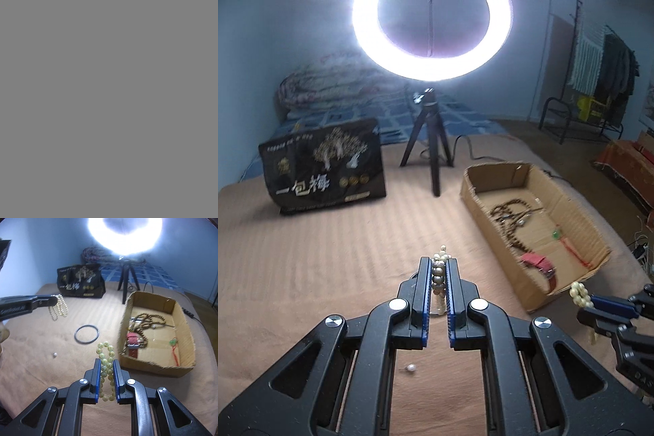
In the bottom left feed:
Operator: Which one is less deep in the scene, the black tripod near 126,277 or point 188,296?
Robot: That would be the black tripod near 126,277.
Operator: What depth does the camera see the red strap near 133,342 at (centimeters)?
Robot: About 18.5 centimeters.
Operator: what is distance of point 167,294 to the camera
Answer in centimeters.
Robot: Roughly 47.8 centimeters from the viewpoint.
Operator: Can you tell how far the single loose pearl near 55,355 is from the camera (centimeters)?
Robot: It's roughly 23.5 centimeters from the lens.
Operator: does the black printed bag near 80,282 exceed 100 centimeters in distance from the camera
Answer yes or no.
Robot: no
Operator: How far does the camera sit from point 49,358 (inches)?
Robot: 9.1 inches.
